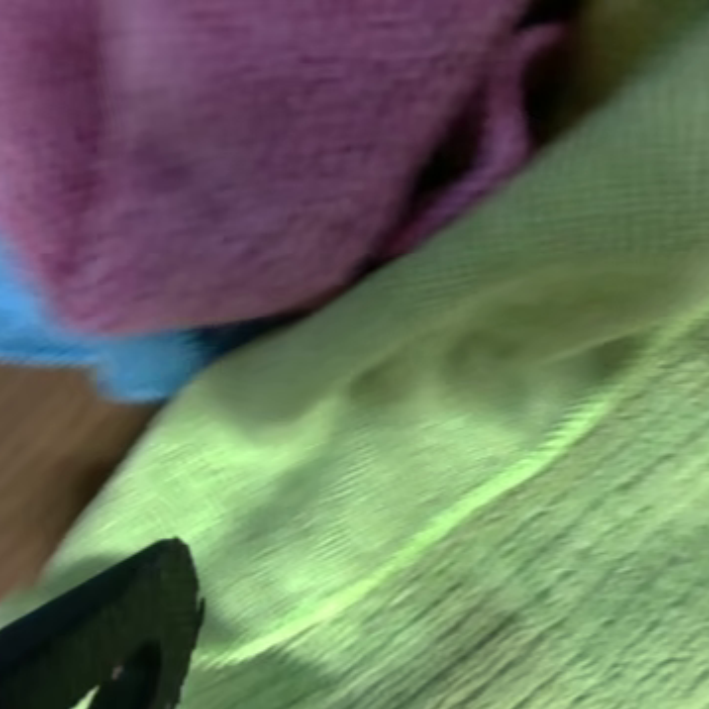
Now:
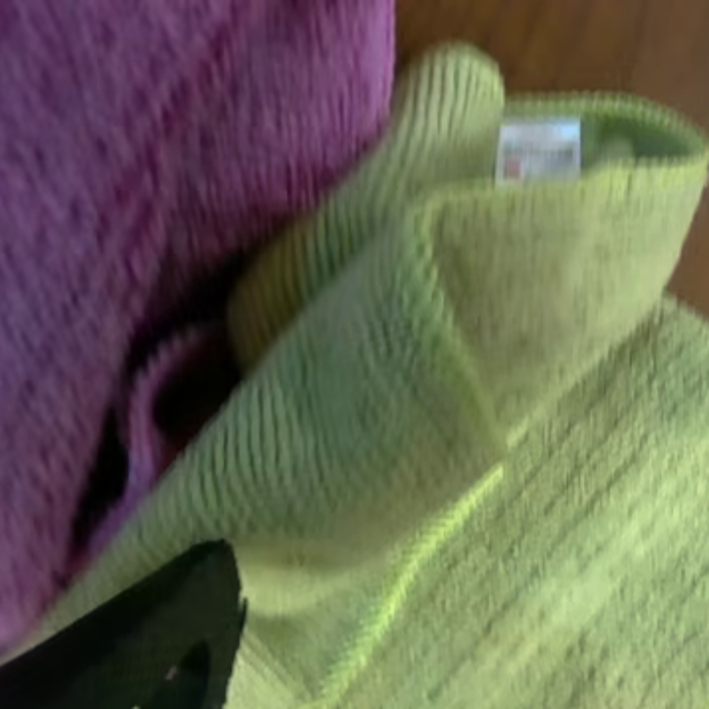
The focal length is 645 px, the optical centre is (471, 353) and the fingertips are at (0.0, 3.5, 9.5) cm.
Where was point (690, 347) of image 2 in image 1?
out of view
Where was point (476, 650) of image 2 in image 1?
[678, 453]
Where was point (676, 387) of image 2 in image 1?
out of view
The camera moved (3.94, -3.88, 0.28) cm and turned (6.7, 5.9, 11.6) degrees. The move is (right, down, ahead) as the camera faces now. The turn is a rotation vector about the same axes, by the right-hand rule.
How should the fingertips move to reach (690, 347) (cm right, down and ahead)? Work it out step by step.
Match in image 1: out of view, so can't triangulate
Depth: about 15.2 cm
Right of the camera = (x - centre x) * depth / focal length = (690 - 471) * 15.2 / 645 = 5.2 cm
Down from the camera = (y - centre y) * depth / focal length = (347 - 353) * 15.2 / 645 = -0.1 cm
Offset = (right, down, depth) - fingertips = (5.2, -0.1, 15.2) - (0.0, 3.5, 9.5) = (5.2, -3.6, 5.7) cm
Between the fingers? no
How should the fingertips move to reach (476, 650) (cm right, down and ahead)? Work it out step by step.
Match in image 1: (678, 453)
Lens distortion: small
With the camera's turn undone = (678, 453) rotated by (-6.7, -5.9, -11.6) degrees = (634, 490)
Shift in y = 490 - 650 = -160 px
Pixels from centre = 490 - 353 = 137 px
Depth = (focal length * move down - pixels from centre * move ahead) / shift = (645 * (-3.88) - 137 * 0.28) / (-160) = (-2502.6 - 38.36) / (-160) = -2540.96 / (-160) = 15.9 cm
Right of the camera = (x - centre x) * depth / focal length = (476 - 471) * 15.9 / 645 = 0.1 cm
Down from the camera = (y - centre y) * depth / focal length = (650 - 353) * 15.9 / 645 = 7.3 cm
Offset = (right, down, depth) - fingertips = (0.1, 7.3, 15.9) - (0.0, 3.5, 9.5) = (0.1, 3.8, 6.4) cm
Between the fingers? no
